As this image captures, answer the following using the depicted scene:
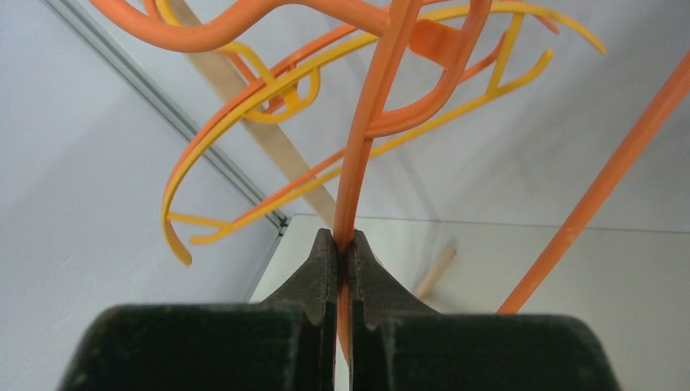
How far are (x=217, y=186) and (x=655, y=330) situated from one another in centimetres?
80.6

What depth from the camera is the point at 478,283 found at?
22.87 inches

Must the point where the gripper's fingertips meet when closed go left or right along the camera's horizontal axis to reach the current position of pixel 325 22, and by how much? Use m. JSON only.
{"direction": "left", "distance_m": 0.027}

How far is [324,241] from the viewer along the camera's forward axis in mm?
126

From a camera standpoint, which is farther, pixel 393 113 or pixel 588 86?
pixel 588 86

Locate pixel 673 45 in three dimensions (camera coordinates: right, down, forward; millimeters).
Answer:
(303, -140, 324)

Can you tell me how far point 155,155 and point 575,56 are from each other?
2.320 ft

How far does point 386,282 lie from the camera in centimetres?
8.9

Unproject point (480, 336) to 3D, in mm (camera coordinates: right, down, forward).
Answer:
(12, 13, 32)

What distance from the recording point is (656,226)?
50.3 cm

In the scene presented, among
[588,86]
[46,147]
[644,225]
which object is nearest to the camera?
[588,86]

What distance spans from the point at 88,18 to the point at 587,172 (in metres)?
0.814

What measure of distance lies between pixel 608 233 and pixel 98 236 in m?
0.847

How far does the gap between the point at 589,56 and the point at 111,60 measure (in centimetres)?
72.9

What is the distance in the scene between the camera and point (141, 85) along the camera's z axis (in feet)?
2.154

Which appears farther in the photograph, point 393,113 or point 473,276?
point 473,276

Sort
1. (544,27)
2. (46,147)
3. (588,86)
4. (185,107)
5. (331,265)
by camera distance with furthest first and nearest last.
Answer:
1. (185,107)
2. (46,147)
3. (588,86)
4. (544,27)
5. (331,265)

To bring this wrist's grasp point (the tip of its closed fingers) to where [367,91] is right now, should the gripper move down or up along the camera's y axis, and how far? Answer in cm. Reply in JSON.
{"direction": "up", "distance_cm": 4.7}

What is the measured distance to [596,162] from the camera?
454mm

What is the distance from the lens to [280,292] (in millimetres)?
80

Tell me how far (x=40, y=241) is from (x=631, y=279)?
2.908 ft

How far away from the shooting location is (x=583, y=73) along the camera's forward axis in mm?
372

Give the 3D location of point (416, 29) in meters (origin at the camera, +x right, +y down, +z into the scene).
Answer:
(0.020, -0.049, 0.103)

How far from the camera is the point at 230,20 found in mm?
92

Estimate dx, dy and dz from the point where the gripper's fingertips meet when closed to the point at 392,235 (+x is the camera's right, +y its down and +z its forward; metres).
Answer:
(0.094, 0.064, 0.577)

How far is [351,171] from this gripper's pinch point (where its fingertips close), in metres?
0.042
